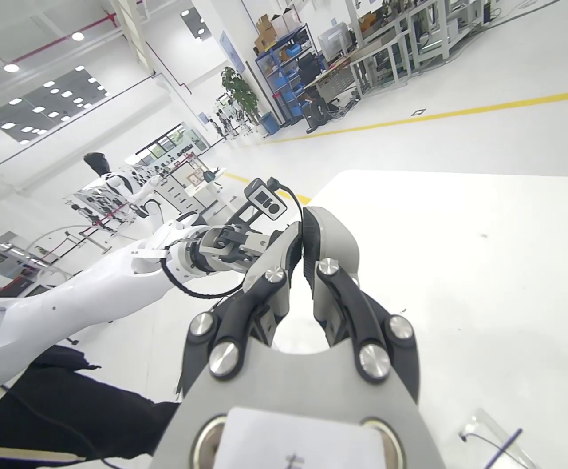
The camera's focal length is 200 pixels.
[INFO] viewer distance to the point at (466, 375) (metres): 0.256
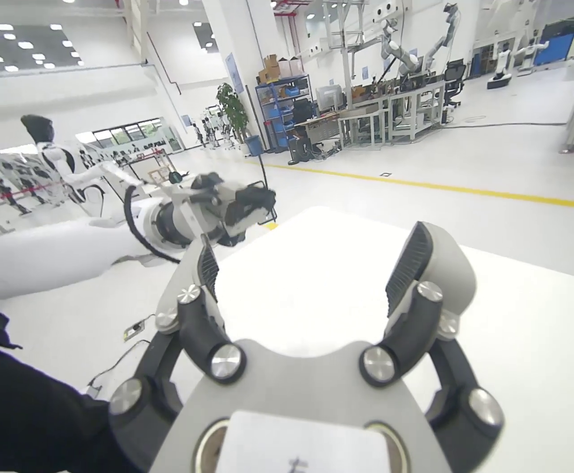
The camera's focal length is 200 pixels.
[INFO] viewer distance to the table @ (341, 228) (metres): 0.672
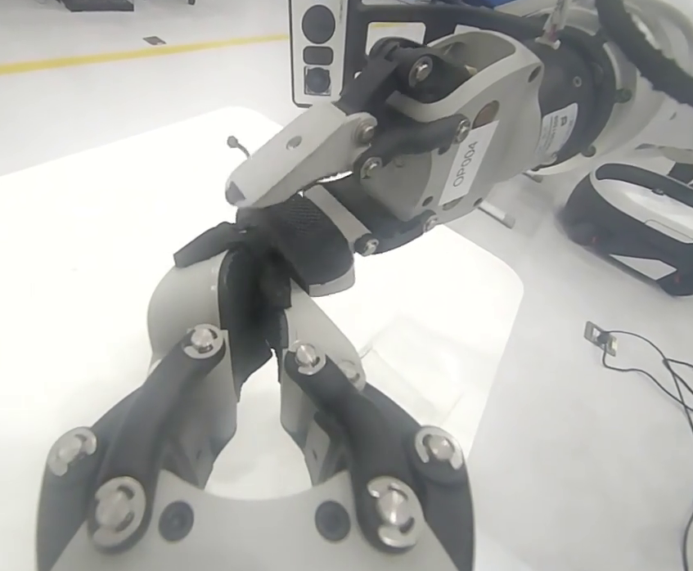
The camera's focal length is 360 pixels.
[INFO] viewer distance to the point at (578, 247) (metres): 2.292
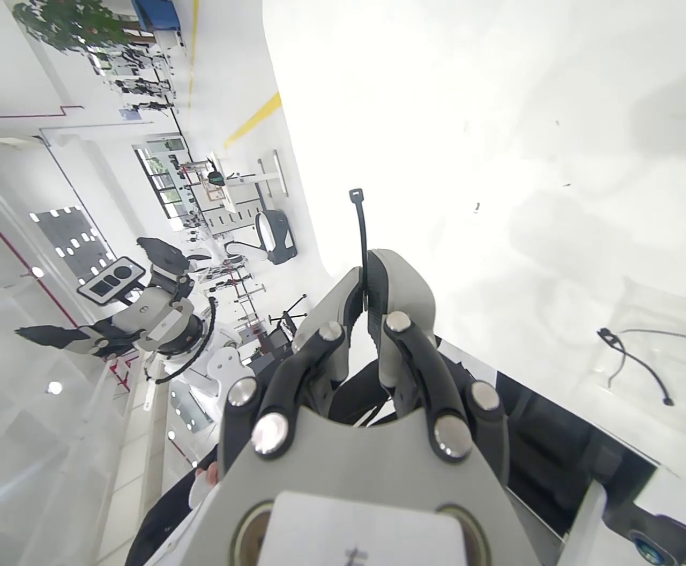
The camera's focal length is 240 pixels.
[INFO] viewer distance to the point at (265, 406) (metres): 0.065
